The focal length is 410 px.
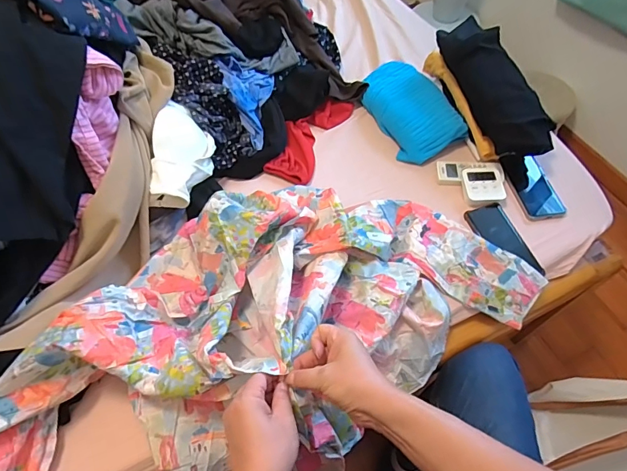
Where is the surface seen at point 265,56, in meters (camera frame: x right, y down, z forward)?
(-0.108, -0.405, 0.922)

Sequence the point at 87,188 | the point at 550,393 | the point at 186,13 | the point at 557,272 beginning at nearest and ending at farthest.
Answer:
the point at 87,188 < the point at 557,272 < the point at 186,13 < the point at 550,393

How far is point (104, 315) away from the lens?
57.4cm

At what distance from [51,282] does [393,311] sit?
52.8 centimetres

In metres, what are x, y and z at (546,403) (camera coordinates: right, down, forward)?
(0.599, 0.433, 1.049)

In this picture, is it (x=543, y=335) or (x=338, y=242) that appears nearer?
(x=338, y=242)

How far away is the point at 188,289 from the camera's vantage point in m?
0.693

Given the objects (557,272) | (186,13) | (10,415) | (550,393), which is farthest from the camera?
(550,393)

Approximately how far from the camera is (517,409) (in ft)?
1.926

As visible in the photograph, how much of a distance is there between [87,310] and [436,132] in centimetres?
72.0

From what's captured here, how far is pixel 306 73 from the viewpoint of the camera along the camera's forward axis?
91.2 cm

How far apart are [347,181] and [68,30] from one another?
1.743ft

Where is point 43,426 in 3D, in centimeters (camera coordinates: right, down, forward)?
(-37.0, 26.1, 55.9)

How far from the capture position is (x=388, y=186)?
2.753ft

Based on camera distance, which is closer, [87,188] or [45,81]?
[45,81]

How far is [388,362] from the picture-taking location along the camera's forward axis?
2.157 feet

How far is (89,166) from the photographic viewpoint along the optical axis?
24.70 inches

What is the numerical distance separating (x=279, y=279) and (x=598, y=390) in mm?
920

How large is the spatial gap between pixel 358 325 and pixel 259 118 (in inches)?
19.34

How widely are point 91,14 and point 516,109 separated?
2.463 ft

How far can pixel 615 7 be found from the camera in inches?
49.18

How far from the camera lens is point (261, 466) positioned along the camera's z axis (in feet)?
1.297
